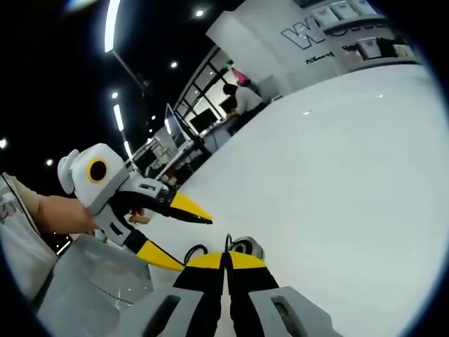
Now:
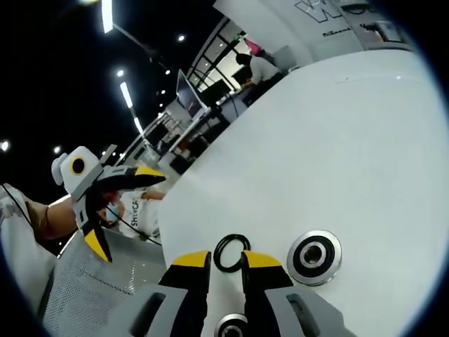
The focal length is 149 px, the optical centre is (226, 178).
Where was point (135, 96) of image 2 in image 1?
[126, 120]
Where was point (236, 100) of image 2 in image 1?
[220, 130]
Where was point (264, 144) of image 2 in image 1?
[230, 177]
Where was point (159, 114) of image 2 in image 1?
[148, 139]
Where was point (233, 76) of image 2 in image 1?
[220, 105]
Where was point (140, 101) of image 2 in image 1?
[131, 125]
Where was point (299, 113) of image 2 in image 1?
[262, 148]
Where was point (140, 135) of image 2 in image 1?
[129, 159]
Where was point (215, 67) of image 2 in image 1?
[203, 95]
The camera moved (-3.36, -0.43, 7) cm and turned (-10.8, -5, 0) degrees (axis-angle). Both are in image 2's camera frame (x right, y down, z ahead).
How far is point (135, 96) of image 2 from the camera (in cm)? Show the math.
Same point in image 1: (126, 120)
Lens distortion: too large to triangulate
Estimated depth ≈ 273.8 cm
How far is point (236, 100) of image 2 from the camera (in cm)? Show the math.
Same point in image 1: (220, 130)
Lens distortion: too large to triangulate
Estimated depth ≈ 190.6 cm
